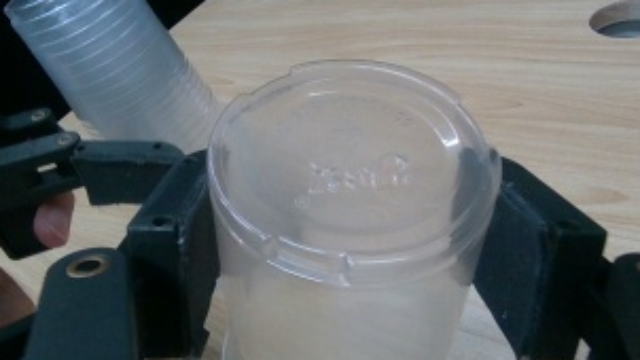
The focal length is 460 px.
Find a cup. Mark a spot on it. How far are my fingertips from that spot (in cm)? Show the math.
Where the fingertips would meet: at (332, 189), depth ≈ 11.2 cm
Cup: at (90, 28), depth ≈ 17.8 cm
Ahead = object depth - fingertip depth = 17.8 - 11.2 = 6.6 cm
Right of the fingertips ≈ -8.9 cm
Down from the fingertips ≈ -5.8 cm
Straight-line distance = √(ahead² + right² + down²) = √(6.6² + (-8.9)² + (-5.8)²) = 12.5 cm
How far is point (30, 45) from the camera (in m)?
0.182
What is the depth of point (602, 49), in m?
0.309
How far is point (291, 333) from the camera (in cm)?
7.4
